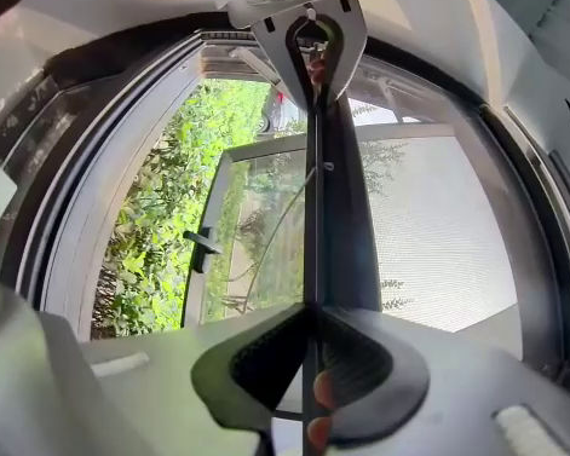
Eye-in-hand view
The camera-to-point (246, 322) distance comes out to 3 inches.
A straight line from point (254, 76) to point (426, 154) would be 20 inches long.
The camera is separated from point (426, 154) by 16 inches.
